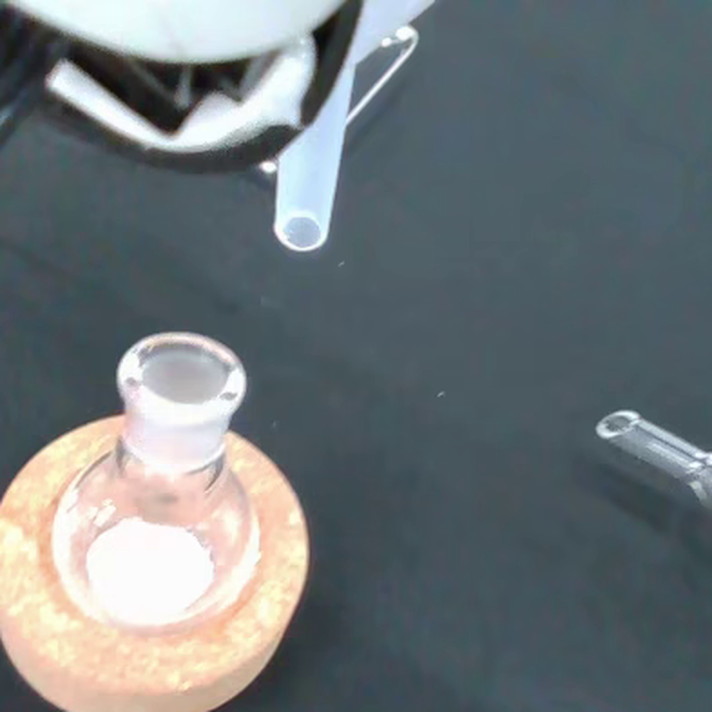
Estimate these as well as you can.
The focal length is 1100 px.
Query: Does the little white powder have a width larger than 6 centimetres?
Result: no
Query: Depth to the little white powder, please. I need it in cm.
Result: approx. 27.2 centimetres
